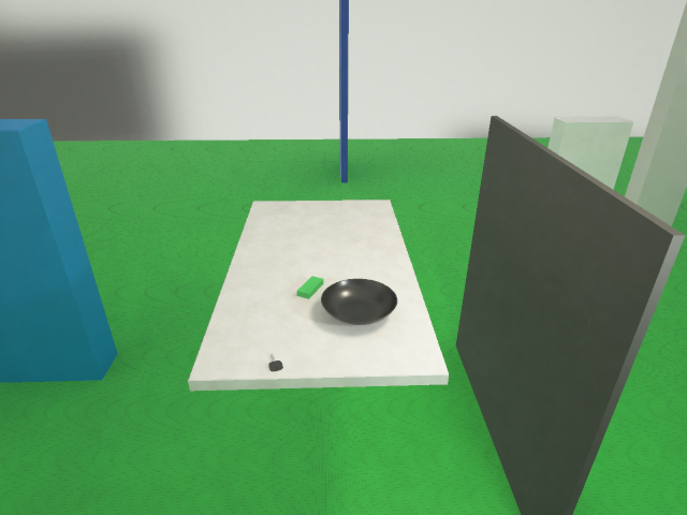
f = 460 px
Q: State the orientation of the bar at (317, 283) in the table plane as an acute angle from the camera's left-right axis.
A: 65°.
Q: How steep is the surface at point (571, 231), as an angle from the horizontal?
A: 90°.
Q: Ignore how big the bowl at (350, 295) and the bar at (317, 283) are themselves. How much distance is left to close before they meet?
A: 0.05 meters.
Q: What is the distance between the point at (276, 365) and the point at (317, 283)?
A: 0.30 meters.
